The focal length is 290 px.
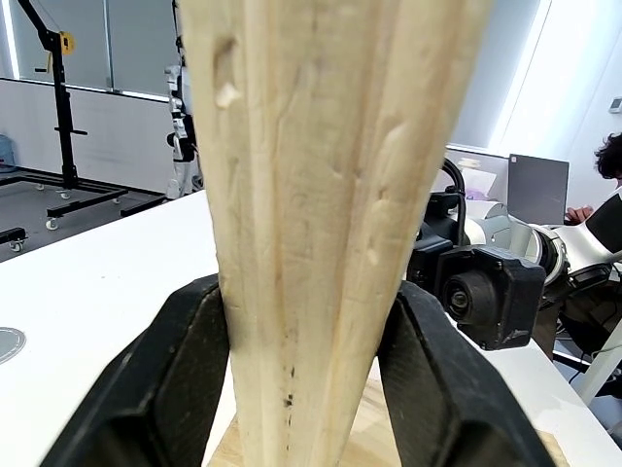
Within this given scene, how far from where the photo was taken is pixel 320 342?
7.2 centimetres

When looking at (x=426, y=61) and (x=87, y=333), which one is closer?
(x=426, y=61)

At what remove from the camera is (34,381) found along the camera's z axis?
0.24 meters

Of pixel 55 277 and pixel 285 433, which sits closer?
pixel 285 433

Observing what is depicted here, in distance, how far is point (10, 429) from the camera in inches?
7.96

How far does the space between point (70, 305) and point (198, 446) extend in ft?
1.17

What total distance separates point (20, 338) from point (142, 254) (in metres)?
0.20

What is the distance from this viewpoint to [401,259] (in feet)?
0.20

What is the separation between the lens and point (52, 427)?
0.693 ft

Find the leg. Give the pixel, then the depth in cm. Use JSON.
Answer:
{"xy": [330, 194], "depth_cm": 5.4}

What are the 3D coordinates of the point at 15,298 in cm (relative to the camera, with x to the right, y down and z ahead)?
(-32.7, 4.7, 32.3)

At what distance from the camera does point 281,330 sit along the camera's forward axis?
0.234ft

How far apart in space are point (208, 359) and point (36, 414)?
0.830ft

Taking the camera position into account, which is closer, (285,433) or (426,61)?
(426,61)

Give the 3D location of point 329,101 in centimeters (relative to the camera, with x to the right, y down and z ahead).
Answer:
(0.3, -2.4, 4.7)

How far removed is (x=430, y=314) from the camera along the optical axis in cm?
6.6

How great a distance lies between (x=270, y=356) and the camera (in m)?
0.08
